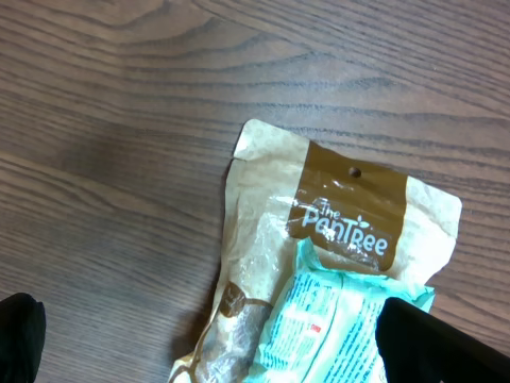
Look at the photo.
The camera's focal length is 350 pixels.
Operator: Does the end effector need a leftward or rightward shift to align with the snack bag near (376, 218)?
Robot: right
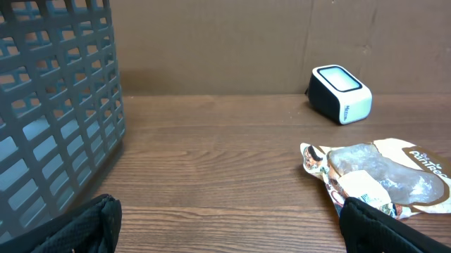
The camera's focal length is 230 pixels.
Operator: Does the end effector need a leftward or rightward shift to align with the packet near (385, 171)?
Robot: right
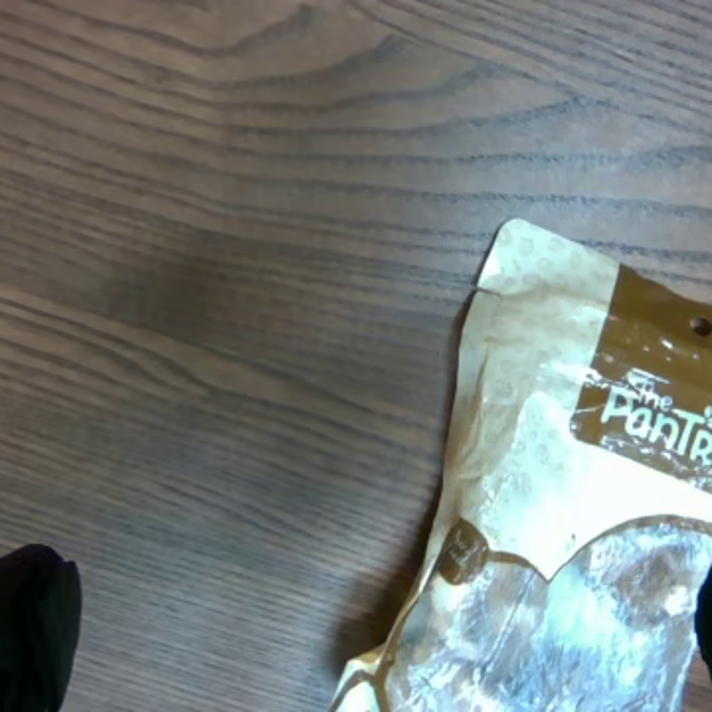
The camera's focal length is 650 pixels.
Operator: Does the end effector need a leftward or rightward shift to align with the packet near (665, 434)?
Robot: right
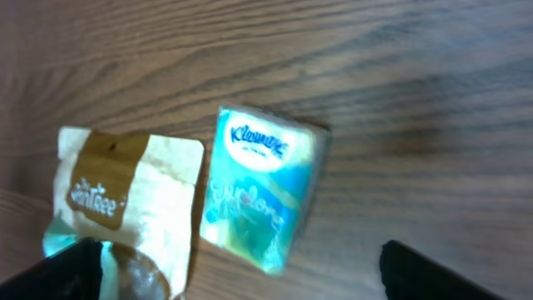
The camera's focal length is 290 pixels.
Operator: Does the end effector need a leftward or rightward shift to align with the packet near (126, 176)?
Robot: left
